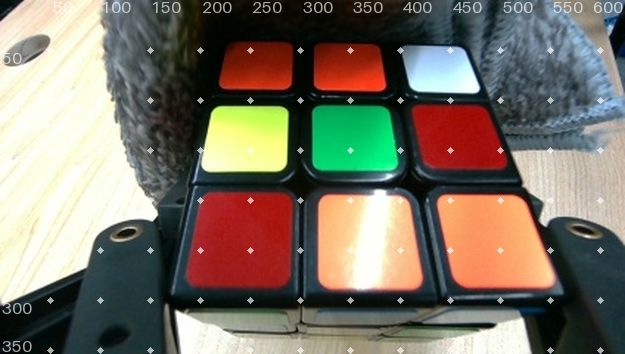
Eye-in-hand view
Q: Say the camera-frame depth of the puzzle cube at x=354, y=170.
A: Around 6.9 cm.
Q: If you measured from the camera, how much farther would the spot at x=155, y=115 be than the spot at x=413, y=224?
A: Around 2.6 cm.
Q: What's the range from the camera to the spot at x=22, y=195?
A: Around 22.9 cm.
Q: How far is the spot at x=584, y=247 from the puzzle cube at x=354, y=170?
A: Around 4.8 cm.
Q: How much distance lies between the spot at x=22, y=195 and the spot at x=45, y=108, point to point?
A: Around 9.1 cm.
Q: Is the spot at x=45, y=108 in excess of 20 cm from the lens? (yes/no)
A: Yes.
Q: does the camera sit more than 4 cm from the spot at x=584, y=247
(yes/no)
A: Yes.
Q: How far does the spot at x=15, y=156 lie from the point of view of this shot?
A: Around 25.2 cm.
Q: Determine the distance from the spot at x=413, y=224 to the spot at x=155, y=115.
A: Around 7.3 cm.
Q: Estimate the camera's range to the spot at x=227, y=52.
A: Around 8.6 cm.
